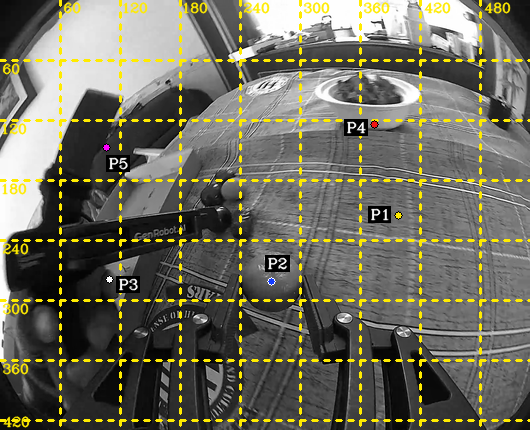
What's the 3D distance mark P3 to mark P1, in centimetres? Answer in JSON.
{"answer_cm": 22}
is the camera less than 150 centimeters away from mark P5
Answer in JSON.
{"answer": true}
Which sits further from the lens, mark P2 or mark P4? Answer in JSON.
{"answer": "mark P4"}
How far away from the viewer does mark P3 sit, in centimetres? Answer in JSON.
{"answer_cm": 10}
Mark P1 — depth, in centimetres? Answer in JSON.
{"answer_cm": 15}
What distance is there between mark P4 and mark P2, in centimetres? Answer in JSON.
{"answer_cm": 23}
